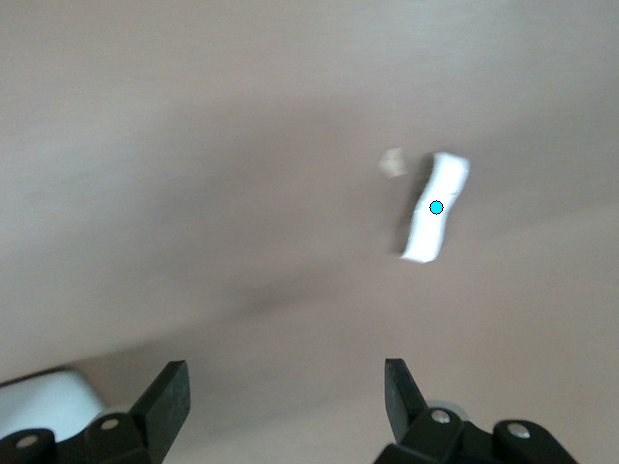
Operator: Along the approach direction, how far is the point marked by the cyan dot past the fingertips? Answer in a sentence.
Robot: I'd say 9.7 cm.
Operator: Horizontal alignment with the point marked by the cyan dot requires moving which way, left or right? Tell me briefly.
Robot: Right, I think.
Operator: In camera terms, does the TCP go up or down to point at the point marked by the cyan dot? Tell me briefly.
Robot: Up, toward the point marked by the cyan dot.
